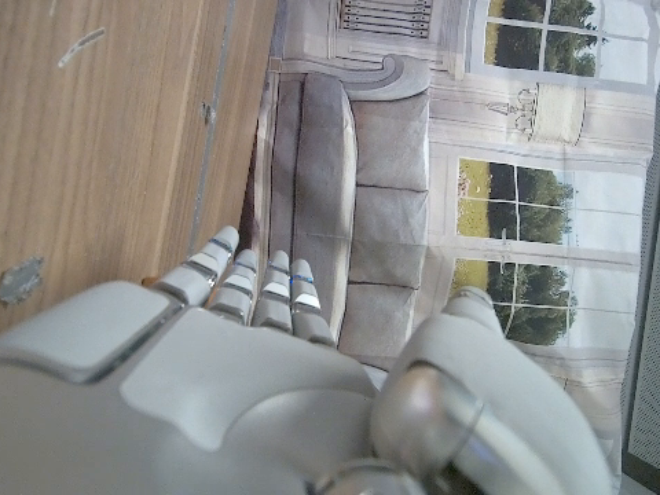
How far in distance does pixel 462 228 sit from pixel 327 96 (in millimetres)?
367

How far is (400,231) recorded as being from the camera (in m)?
0.614

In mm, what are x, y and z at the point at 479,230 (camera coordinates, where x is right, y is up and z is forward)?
(304, 32, 624)

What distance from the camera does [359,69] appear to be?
641mm

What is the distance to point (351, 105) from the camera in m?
0.629

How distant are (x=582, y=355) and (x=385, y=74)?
0.689 m

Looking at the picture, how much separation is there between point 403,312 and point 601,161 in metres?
0.524

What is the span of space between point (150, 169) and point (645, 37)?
3.265ft

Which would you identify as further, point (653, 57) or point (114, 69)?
point (653, 57)

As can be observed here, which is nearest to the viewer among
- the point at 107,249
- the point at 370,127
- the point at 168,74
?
the point at 107,249

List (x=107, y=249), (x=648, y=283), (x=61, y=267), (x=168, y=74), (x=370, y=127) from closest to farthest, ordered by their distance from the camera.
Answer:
(x=61, y=267), (x=107, y=249), (x=168, y=74), (x=370, y=127), (x=648, y=283)

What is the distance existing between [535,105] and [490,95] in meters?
0.103

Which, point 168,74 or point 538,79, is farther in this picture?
point 538,79

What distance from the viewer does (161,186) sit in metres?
0.258

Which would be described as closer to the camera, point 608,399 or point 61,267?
point 61,267

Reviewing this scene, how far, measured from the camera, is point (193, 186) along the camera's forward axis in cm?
33.1

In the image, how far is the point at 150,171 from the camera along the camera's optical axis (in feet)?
0.779

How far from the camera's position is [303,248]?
2.085ft

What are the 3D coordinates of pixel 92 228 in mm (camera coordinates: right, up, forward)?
(-139, 10, 180)

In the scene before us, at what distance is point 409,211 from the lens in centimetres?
61.5

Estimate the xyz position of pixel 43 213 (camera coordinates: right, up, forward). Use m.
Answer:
(-0.134, 0.014, 0.143)

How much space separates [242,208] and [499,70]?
23.66 inches

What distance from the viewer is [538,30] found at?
66.1 centimetres
